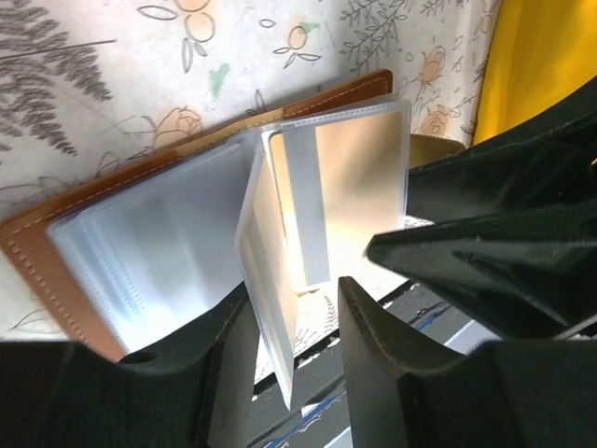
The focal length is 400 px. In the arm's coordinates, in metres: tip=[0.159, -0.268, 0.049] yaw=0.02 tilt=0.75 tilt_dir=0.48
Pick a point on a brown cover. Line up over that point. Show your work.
Brown cover: at (20, 231)
Going straight down, the gripper lands at: (279, 261)
Offset right in the picture ≈ -0.075 m
Offset up in the picture ≈ 0.033 m
Picture right, in the arm's axes = (cos(yaw), sin(yaw)) = (cos(0.02), sin(0.02)) = (1.000, 0.020)
Picture up, in the arm's axes = (-sin(yaw), cos(yaw)) = (-0.020, 1.000)
Move = offset right × picture right + offset up × picture up = -0.075 × (1.000, 0.020) + 0.033 × (-0.020, 1.000) = (-0.076, 0.032) m
New position = tip + move = (0.159, -0.268) + (-0.076, 0.032) = (0.083, -0.236) m
Distance to move = √((-0.076)² + 0.032²) = 0.082 m
Lined up before the move (within 0.02 m)? 0.082 ≥ 0.02, so no
